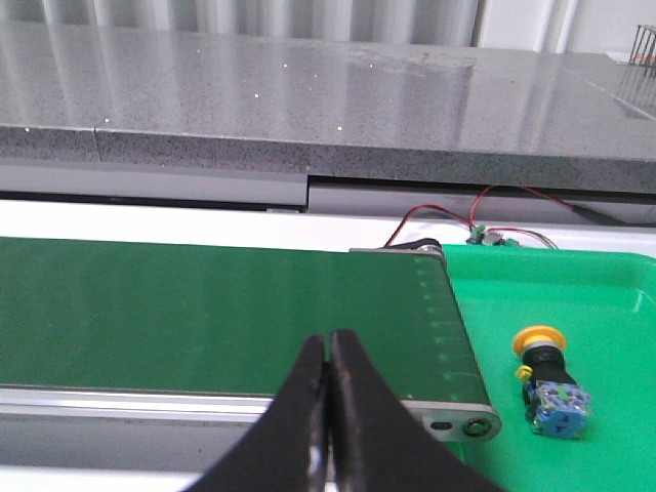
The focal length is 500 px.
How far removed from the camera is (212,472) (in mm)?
65

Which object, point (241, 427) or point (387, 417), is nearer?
point (387, 417)

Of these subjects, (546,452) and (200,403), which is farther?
(546,452)

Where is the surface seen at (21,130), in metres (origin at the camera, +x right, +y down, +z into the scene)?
(-0.309, -0.104, 0.503)

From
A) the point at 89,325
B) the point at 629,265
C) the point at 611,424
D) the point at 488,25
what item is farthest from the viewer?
the point at 488,25

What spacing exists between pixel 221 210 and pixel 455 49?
0.61 meters

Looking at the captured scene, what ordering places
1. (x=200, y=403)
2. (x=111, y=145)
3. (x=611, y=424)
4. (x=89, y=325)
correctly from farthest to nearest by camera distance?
(x=111, y=145)
(x=611, y=424)
(x=89, y=325)
(x=200, y=403)

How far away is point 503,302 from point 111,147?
407mm

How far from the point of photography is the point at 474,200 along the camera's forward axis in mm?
544

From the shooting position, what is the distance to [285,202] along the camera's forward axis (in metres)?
0.56

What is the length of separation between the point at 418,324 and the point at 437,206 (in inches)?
9.65

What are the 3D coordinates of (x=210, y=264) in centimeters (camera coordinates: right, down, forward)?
(-8.9, 2.2, 36.9)

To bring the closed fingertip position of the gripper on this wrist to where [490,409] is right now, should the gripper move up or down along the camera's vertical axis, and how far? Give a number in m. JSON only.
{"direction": "down", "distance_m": 0.061}

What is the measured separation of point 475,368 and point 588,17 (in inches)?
34.87

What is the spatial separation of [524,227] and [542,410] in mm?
270

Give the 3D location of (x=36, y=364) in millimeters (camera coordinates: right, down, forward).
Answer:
(-165, 72, 283)

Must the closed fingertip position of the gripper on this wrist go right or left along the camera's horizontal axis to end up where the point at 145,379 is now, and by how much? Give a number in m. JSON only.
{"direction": "left", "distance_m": 0.104}

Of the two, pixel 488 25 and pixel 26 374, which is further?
pixel 488 25

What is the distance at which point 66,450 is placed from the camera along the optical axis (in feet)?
0.96

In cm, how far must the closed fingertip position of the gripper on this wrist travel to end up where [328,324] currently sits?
20.6

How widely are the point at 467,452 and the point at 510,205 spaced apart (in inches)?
12.56

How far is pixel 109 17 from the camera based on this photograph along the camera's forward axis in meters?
0.96

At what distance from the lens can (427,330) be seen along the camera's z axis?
1.053 ft

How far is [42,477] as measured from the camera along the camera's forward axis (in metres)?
0.29

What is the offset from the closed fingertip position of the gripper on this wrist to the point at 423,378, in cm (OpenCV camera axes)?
(5.2, 5.0, 16.9)

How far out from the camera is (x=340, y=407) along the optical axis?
8.6 centimetres

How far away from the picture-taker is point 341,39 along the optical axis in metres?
0.98
